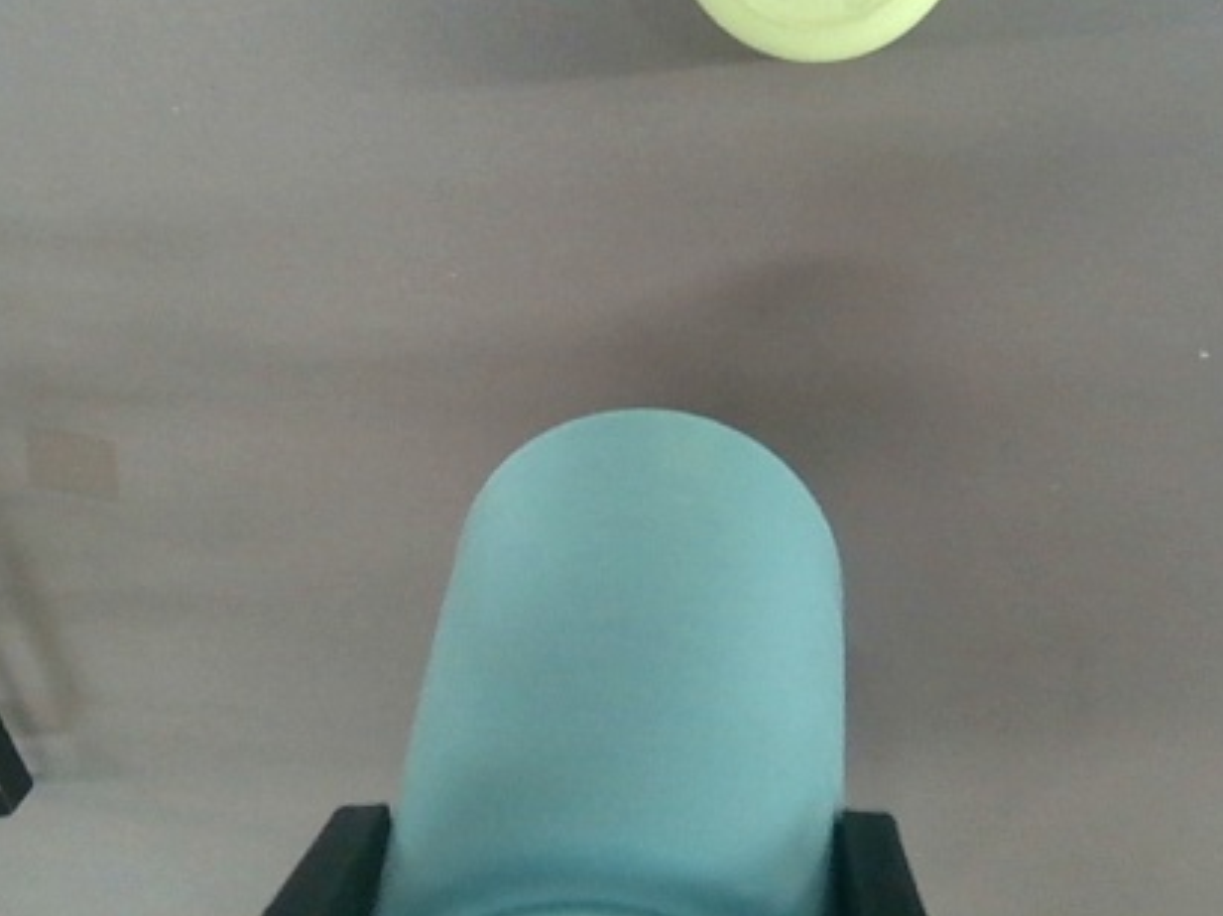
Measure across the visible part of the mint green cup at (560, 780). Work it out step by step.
Actual span ≈ 5.7 cm
Opposite edges: (406, 775), (840, 790)
Apparent span = √((840 − 406)² + (790 − 775)²) = 434 px
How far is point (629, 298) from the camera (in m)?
0.34
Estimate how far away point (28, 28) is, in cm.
31.1
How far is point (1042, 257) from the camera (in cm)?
32.1
